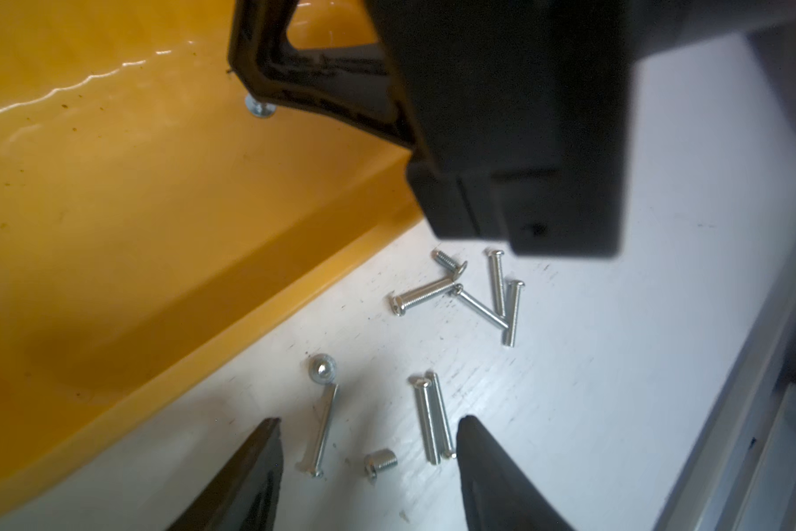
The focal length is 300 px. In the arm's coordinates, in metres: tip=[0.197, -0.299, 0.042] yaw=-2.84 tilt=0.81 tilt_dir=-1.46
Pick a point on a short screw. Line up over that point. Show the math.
Short screw: at (380, 463)
Going straight down, the gripper lands at: (357, 414)
Error right in the image: about 0.010 m
Error up in the image: about -0.018 m
Image right, in the arm's axes = (cos(yaw), sin(yaw)) = (cos(-2.84), sin(-2.84)) = (-0.955, -0.297)
Image up, in the arm's axes = (-sin(yaw), cos(yaw)) = (0.297, -0.955)
Move = error right * image right + error up * image up = 0.010 * (-0.955, -0.297) + (-0.018) * (0.297, -0.955) = (-0.015, 0.014) m
Goal = tip + move = (0.197, -0.299) + (-0.015, 0.014) = (0.182, -0.285) m
Distance to move = sqrt((-0.015)^2 + 0.014^2) = 0.021 m
Lined up before the move (within 0.02 m)? 0.021 >= 0.02, so no
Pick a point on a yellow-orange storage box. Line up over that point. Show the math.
Yellow-orange storage box: at (90, 207)
Going straight down, the gripper lands at: (357, 414)
Error right in the image: about -0.117 m
Error up in the image: about 0.079 m
Image right, in the arm's axes = (cos(yaw), sin(yaw)) = (cos(-2.84), sin(-2.84)) = (-0.955, -0.297)
Image up, in the arm's axes = (-sin(yaw), cos(yaw)) = (0.297, -0.955)
Move = error right * image right + error up * image up = -0.117 * (-0.955, -0.297) + 0.079 * (0.297, -0.955) = (0.135, -0.041) m
Goal = tip + move = (0.197, -0.299) + (0.135, -0.041) = (0.332, -0.340) m
Distance to move = sqrt(0.135^2 + (-0.041)^2) = 0.141 m
Lined up before the move (within 0.02 m)? 0.141 >= 0.02, so no
